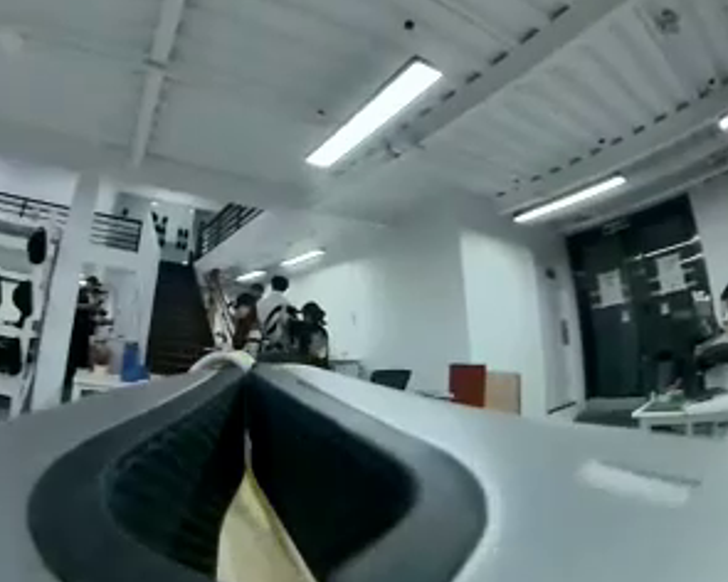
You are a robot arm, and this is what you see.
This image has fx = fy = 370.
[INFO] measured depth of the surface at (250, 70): 2.08 m
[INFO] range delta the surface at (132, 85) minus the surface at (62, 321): -0.51 m
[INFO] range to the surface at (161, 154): 3.09 m
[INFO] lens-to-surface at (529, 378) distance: 4.57 m
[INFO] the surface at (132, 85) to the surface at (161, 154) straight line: 1.11 m
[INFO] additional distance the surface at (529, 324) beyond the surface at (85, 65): 2.99 m
